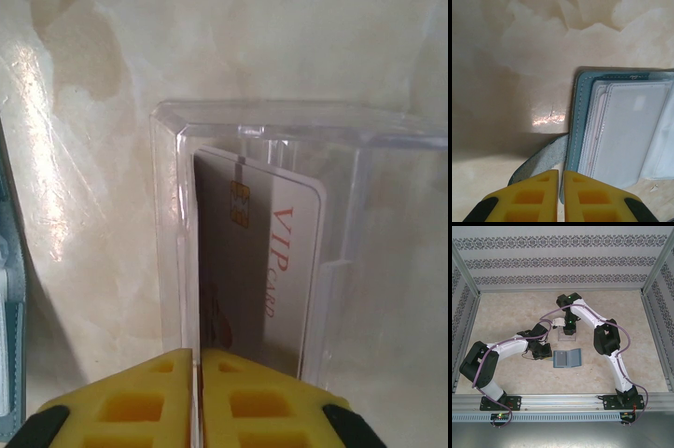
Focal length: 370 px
left or right from the gripper to the VIP card at column 270, row 271:
right
left or right from the gripper to the tray at column 167, row 234:
left
the tray at column 167, row 234 approach depth from the gripper tips (centimetres):
5
wrist frame vert delta from the gripper's centerline to the tray at column 167, row 234 (centimetres; positive means up):
1
